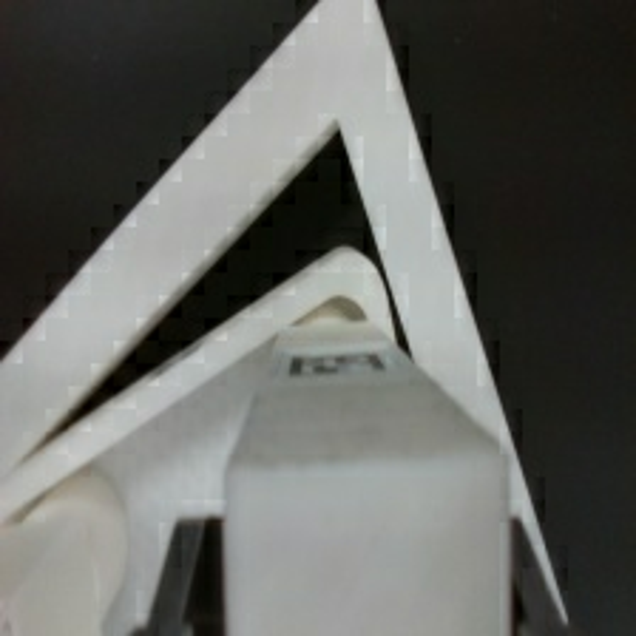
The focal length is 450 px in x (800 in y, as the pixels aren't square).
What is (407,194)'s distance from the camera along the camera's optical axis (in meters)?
0.142

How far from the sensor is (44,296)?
186mm

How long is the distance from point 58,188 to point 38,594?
93mm

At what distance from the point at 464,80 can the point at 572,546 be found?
0.359ft

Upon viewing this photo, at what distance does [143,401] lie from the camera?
169mm

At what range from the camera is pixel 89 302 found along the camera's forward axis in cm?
15.4

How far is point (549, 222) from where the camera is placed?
0.165 metres

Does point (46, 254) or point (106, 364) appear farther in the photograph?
point (46, 254)

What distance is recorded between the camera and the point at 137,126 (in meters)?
0.176

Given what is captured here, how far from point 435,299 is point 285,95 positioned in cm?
6.0

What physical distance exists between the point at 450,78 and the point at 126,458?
0.153 metres

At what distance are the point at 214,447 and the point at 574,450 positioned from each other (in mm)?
141

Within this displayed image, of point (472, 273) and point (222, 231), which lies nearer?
point (222, 231)

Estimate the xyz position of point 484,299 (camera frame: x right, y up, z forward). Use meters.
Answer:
(0.061, 0.003, 0.170)

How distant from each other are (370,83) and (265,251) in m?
0.058

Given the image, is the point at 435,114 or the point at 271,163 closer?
the point at 271,163

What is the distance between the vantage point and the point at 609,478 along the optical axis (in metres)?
0.172

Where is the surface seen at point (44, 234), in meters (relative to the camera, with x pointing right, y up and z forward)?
(-0.114, 0.018, 0.184)

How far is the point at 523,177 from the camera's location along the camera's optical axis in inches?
6.48

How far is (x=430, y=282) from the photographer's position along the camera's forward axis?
0.143 m

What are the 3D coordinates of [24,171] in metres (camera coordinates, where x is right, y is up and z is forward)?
(-0.121, 0.032, 0.182)
